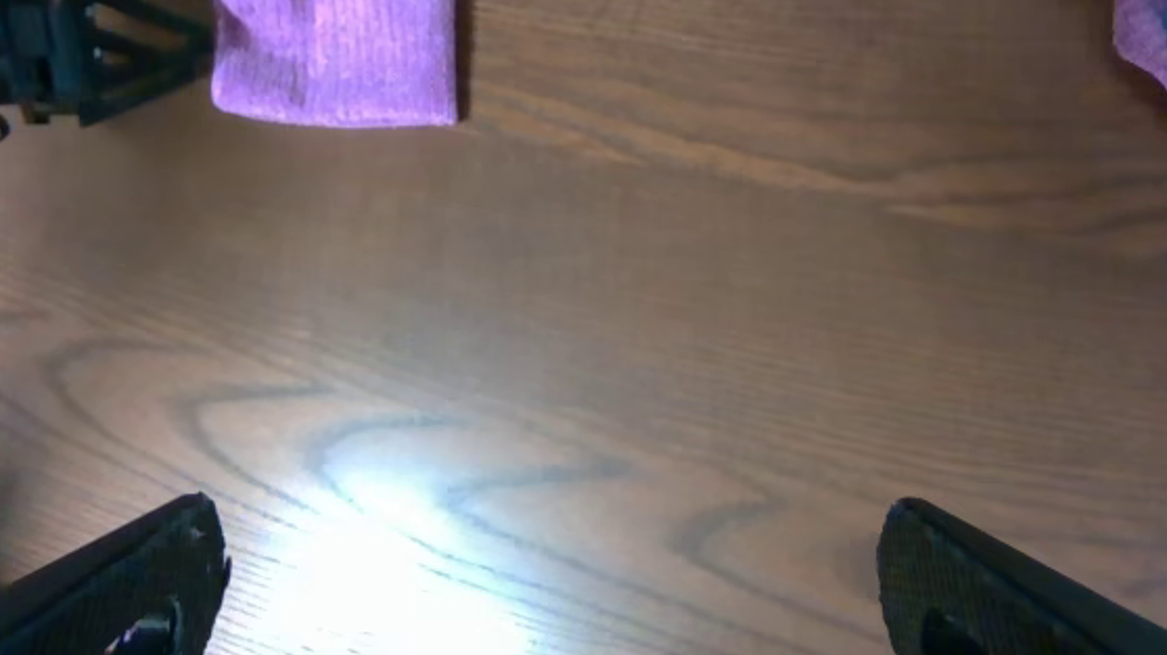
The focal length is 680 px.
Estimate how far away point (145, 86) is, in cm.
43.8
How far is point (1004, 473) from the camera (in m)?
0.36
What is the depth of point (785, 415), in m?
0.39
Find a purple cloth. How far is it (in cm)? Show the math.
Location: (331, 3)
Edge pixels: (217, 30), (451, 27)
Apparent span = √((451 − 217)² + (30 − 27)²) = 234 px
Physical span ≈ 14.6 cm
Distance = focal length × physical span ÷ apparent span = 680 × 14.6 ÷ 234 = 42.4 cm
